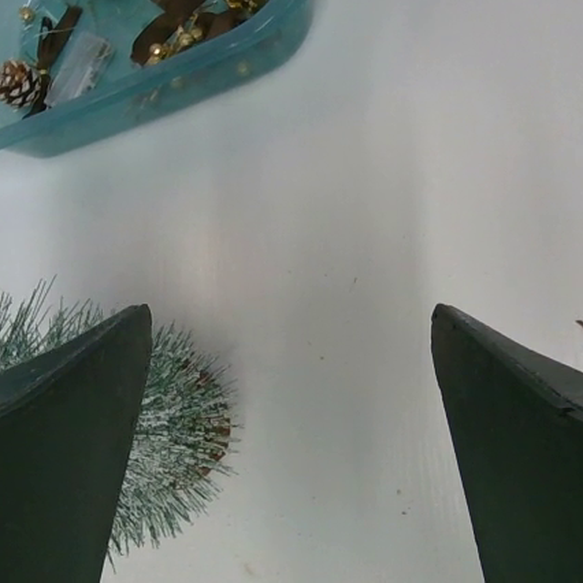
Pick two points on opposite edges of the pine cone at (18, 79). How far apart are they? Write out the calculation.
Physical size ~ 4.0 cm
Edge pixels: (4, 100), (28, 65)
Size in the image = sqrt((28 - 4)**2 + (100 - 65)**2) = 42 px
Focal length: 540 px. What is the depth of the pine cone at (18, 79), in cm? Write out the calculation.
Distance from the camera = focal length * physical size / size in the image = 540 * 4.0 / 42 = 51.4 cm
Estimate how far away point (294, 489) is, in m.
0.360
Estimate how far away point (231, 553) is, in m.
0.365
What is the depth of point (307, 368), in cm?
37.6
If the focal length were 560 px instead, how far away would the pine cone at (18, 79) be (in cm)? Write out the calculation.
Distance from the camera = focal length * physical size / size in the image = 560 * 4.0 / 42 = 53.3 cm
